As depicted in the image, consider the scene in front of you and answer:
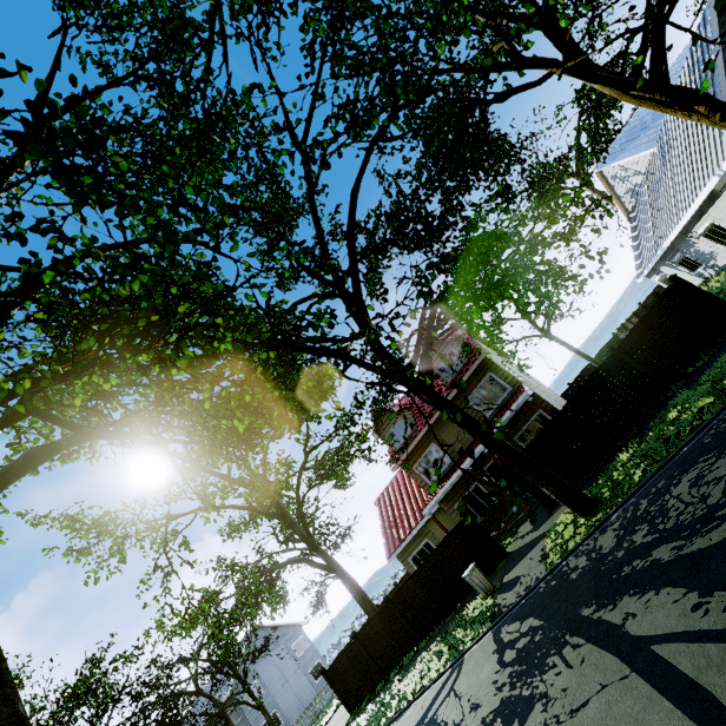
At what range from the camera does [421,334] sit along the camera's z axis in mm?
11911

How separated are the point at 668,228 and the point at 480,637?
19.6 meters

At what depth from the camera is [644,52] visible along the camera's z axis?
985 cm

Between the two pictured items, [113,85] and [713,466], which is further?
[113,85]

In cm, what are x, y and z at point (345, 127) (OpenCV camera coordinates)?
(-34, -473, 765)

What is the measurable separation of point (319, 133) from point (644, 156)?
21385 mm

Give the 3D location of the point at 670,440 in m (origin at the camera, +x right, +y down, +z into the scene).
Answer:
(7.55, 1.90, 9.13)

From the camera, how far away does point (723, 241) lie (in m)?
16.5

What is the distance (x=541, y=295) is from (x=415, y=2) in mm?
11222

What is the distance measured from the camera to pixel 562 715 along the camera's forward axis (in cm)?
499

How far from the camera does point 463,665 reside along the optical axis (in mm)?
9855

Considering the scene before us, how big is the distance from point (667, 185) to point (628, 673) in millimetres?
20742

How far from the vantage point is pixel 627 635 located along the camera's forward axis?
5072 millimetres

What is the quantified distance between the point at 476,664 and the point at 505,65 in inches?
530

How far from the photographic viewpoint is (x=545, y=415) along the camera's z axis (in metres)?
18.2

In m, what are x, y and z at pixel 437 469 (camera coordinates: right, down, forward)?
(0.97, 1.39, 4.87)

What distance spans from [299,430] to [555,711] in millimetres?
6211

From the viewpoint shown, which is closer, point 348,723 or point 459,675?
point 459,675

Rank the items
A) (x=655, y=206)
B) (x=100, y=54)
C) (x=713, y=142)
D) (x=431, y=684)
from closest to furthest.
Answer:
(x=100, y=54) → (x=431, y=684) → (x=713, y=142) → (x=655, y=206)

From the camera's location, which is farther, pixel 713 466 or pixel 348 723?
pixel 348 723

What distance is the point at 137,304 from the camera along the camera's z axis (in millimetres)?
6365

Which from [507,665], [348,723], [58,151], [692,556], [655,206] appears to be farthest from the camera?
[655,206]

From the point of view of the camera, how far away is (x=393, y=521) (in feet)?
78.0
